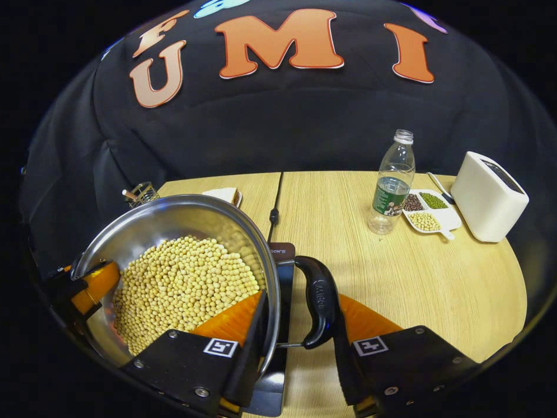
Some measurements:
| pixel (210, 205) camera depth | 7.5 in |
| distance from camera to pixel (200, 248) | 8.3 in |
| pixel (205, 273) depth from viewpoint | 7.3 in |
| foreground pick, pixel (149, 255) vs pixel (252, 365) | pixel (252, 365) |
